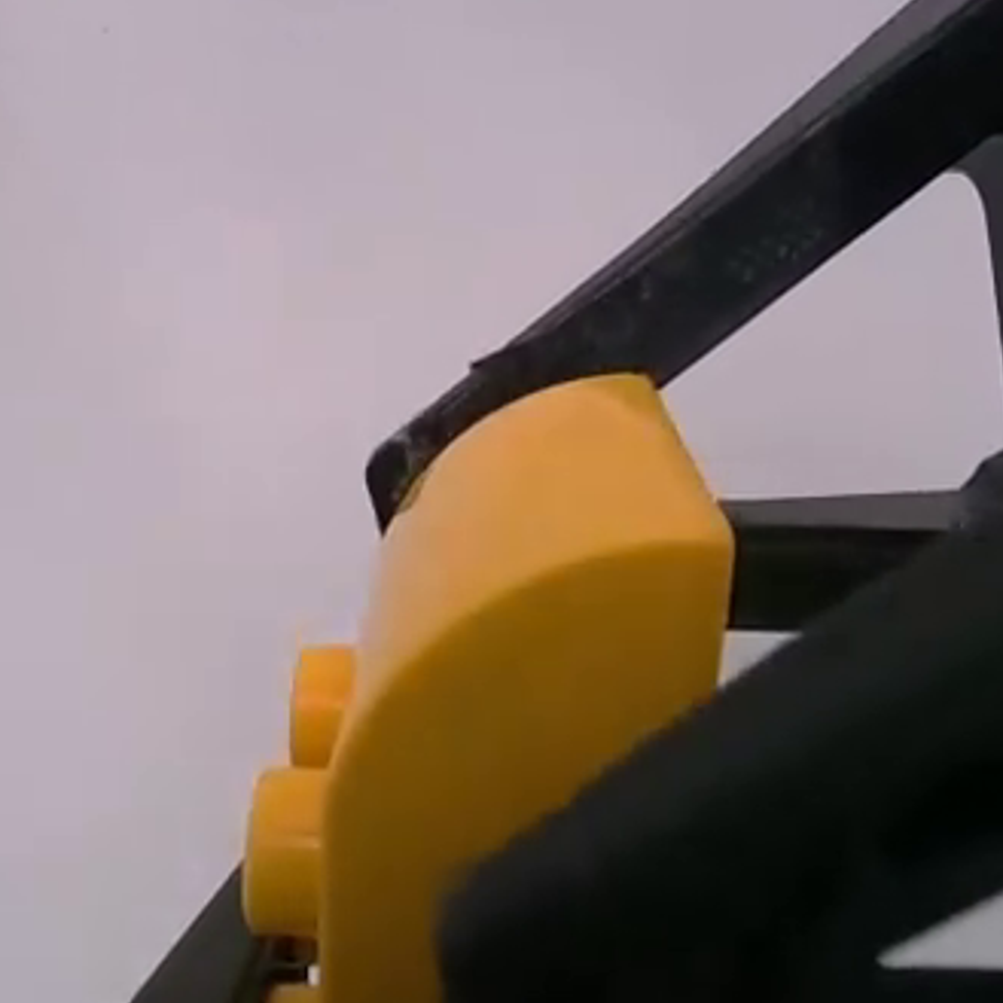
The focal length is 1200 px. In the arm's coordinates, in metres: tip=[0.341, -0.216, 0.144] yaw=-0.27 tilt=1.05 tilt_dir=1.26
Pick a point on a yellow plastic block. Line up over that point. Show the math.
Yellow plastic block: pixel (516, 653)
Spot straight below the gripper: (456, 909)
Offset right in the image ≈ 0.000 m
Offset up in the image ≈ 0.002 m
Image right, in the arm's axes = (cos(yaw), sin(yaw)) = (cos(-0.27), sin(-0.27)) = (0.964, -0.267)
Image up, in the arm's axes = (-sin(yaw), cos(yaw)) = (0.267, 0.964)
Move = offset right * image right + offset up * image up = 0.000 * (0.964, -0.267) + 0.002 * (0.267, 0.964) = (0.001, 0.002) m
Goal = tip + move = (0.341, -0.216) + (0.001, 0.002) = (0.342, -0.214) m
Length of the move = sqrt(0.001^2 + 0.002^2) = 0.002 m
Lined up before the move (within 0.02 m)? 0.002 < 0.02, so yes
